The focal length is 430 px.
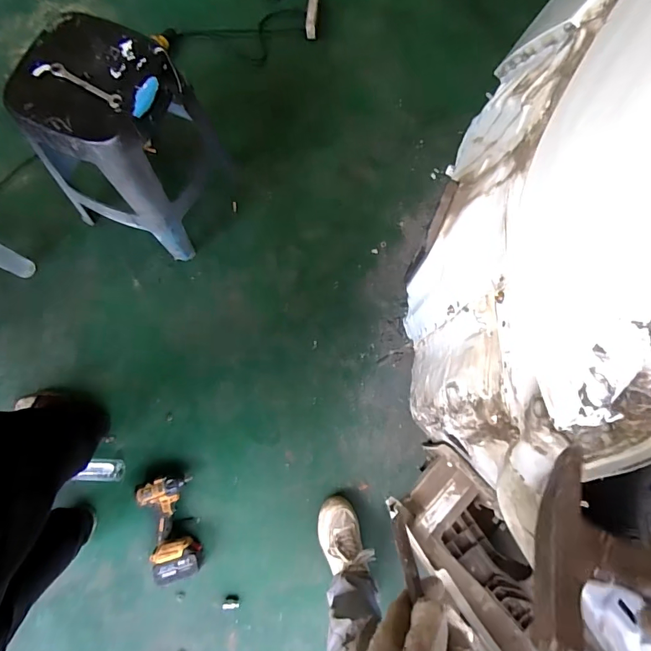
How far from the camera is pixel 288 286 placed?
1285 millimetres

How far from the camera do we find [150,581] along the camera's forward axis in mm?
1126

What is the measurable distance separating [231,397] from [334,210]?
0.639m

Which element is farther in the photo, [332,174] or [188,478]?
[332,174]

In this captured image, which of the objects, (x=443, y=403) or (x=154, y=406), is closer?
(x=443, y=403)

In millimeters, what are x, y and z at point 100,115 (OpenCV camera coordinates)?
(-458, -426, 873)

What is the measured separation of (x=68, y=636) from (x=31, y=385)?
671 mm

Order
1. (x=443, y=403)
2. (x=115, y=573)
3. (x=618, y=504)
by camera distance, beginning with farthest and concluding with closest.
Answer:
(x=115, y=573) > (x=618, y=504) > (x=443, y=403)

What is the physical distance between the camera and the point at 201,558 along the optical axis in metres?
1.114

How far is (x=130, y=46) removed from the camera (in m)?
0.932

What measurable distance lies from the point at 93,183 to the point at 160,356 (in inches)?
19.25

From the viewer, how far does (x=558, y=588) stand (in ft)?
0.662

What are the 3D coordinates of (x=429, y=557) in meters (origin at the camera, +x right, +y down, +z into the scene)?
(0.162, 0.361, 0.673)

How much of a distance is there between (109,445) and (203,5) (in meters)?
1.571

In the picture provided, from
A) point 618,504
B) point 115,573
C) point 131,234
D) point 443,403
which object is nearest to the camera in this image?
point 443,403

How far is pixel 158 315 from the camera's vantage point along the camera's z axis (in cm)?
126.8

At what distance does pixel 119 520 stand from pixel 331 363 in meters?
0.703

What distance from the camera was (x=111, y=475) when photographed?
1152mm

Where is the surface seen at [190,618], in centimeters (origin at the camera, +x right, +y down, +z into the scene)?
(-34.8, 75.2, 110.9)

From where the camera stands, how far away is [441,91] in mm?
1435

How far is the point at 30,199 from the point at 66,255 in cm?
21.0

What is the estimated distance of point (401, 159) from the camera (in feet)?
4.844
